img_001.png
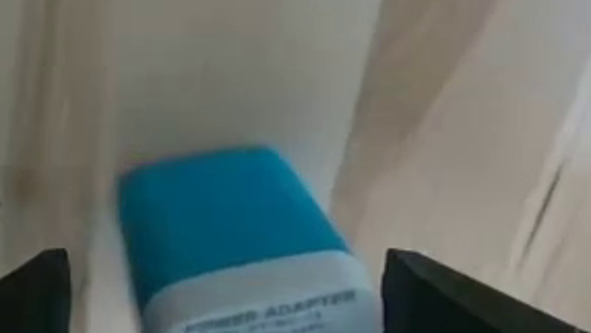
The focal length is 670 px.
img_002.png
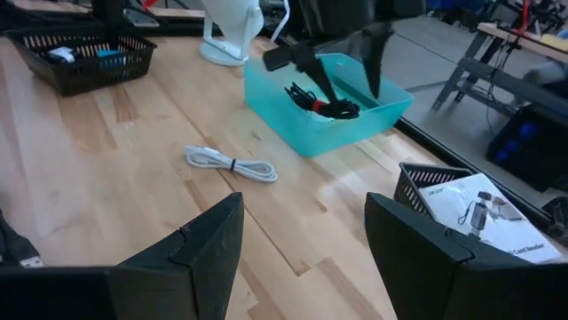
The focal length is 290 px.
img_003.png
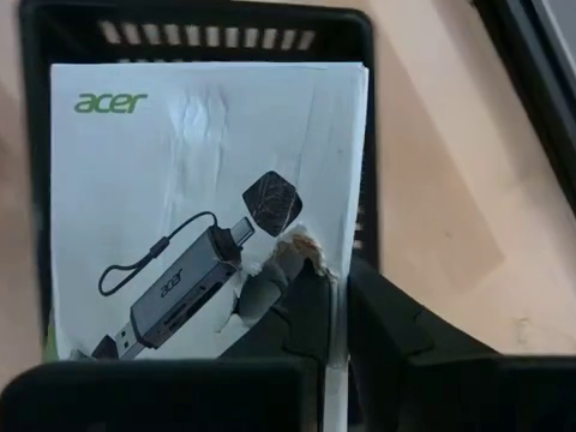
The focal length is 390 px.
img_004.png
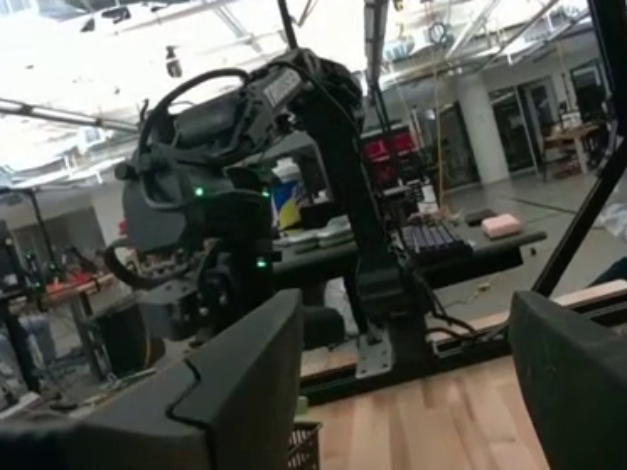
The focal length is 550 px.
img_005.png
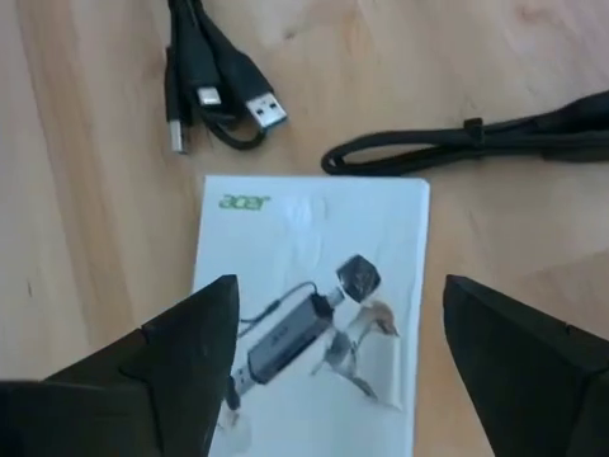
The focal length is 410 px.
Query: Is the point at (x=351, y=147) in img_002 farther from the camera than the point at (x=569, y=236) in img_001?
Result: yes
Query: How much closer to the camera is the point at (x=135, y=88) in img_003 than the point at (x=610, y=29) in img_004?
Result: 52.2 centimetres
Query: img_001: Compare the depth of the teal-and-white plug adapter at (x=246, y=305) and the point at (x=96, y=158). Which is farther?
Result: the point at (x=96, y=158)
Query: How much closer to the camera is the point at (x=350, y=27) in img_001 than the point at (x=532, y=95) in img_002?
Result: 216.0 centimetres
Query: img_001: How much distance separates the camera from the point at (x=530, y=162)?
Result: approximately 13.8 centimetres
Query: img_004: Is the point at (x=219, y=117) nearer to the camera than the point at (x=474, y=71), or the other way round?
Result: the point at (x=219, y=117)
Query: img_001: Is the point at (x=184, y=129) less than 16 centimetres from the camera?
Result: yes
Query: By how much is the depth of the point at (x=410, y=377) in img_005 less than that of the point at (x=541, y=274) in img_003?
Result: 8.5 centimetres
